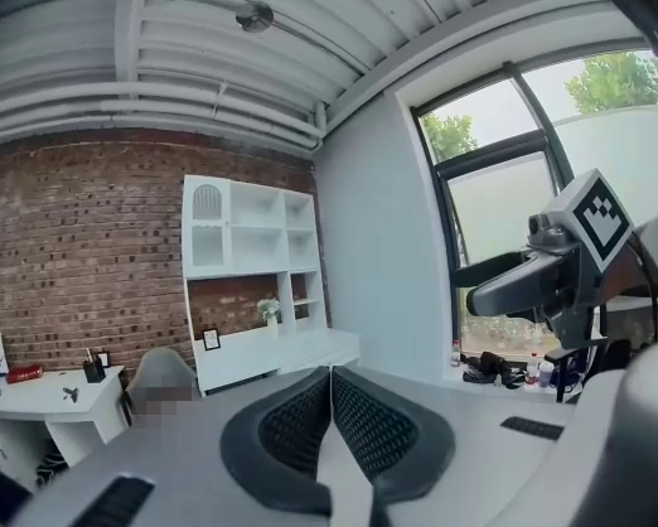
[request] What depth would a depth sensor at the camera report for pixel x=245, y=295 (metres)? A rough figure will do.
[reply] 1.4 m from the camera.
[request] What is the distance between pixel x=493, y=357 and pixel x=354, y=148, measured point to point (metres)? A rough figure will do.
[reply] Just about 2.0 m.
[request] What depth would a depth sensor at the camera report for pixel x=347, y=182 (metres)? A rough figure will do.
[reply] Roughly 1.7 m from the viewpoint.
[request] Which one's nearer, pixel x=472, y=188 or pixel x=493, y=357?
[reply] The nearer one is pixel x=493, y=357.
